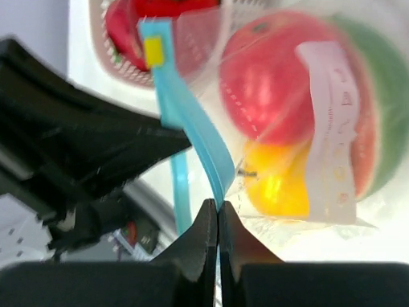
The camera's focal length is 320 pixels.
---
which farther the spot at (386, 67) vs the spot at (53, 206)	the spot at (386, 67)
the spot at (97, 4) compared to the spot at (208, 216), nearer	the spot at (208, 216)
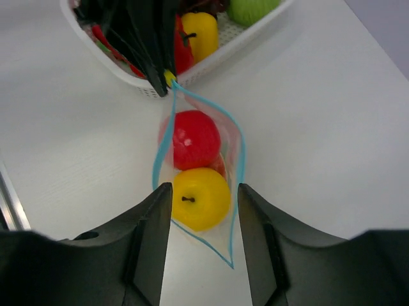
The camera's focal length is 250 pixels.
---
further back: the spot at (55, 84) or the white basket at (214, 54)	the spot at (55, 84)
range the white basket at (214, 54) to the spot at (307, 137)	0.214 m
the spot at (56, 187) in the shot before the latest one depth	0.197 m
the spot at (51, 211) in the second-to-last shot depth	0.196 m
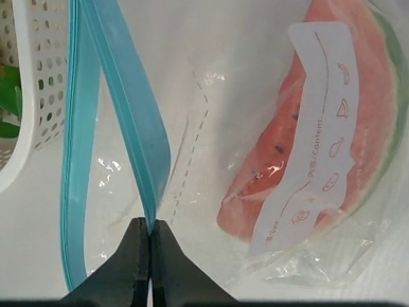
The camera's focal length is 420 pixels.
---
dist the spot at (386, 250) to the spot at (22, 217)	0.295 m
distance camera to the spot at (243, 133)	0.282 m
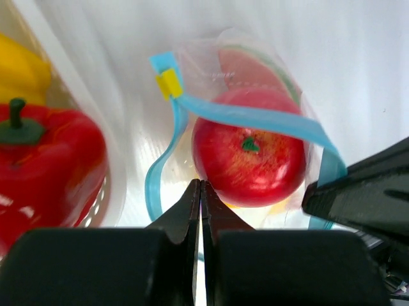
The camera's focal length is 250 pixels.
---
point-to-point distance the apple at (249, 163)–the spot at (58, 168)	0.093 m
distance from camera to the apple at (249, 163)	0.133 m
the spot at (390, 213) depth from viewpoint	0.110 m
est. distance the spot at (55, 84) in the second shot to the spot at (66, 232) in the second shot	0.239 m
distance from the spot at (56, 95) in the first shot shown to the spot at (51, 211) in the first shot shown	0.070 m
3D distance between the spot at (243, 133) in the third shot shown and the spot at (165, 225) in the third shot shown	0.156 m
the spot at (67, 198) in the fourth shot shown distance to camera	0.118 m
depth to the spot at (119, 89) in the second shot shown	0.418 m
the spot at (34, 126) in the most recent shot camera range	0.124 m
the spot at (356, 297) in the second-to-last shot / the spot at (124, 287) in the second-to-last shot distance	0.238 m
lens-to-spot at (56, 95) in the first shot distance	0.183 m
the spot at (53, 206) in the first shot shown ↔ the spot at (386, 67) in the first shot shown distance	0.257 m
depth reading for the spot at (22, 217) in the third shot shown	0.364 m
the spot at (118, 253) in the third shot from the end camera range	0.061 m
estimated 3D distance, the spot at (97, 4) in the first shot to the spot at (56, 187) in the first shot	0.300 m
